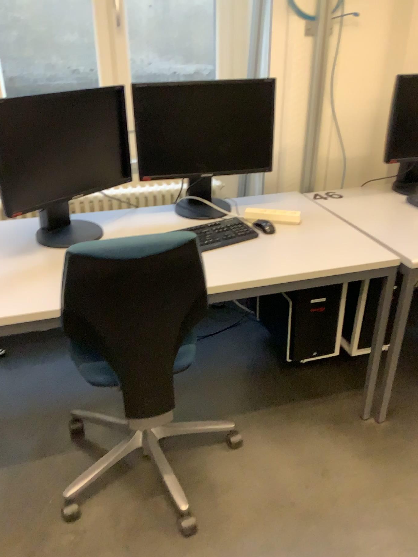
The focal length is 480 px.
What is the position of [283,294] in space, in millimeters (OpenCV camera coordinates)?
(304, 65, 1979)

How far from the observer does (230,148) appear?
6.45ft

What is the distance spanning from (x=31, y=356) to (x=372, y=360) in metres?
1.59

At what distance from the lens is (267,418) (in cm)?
200

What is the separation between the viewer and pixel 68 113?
1.63m

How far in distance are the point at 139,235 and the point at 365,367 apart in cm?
144

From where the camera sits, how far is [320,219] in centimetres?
200

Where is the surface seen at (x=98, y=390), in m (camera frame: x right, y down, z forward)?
(-0.49, 0.50, 2.15)

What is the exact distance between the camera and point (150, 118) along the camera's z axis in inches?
72.4

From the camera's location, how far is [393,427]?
6.40 feet

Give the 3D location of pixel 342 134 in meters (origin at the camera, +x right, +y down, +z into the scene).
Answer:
(0.66, -0.71, 2.37)

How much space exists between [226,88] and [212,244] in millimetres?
615

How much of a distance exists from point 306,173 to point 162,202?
71 centimetres

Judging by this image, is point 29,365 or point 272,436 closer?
point 272,436

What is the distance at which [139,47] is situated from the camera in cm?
420

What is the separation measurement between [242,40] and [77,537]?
2.37 meters

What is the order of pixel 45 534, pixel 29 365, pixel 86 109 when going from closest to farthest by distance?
pixel 45 534 < pixel 86 109 < pixel 29 365

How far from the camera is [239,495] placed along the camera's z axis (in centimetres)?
167

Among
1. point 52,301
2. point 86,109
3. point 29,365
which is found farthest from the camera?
point 29,365

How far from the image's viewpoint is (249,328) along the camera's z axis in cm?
261

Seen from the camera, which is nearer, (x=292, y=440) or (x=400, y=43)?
(x=292, y=440)

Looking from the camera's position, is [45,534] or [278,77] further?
[278,77]

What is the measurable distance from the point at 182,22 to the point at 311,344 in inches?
130
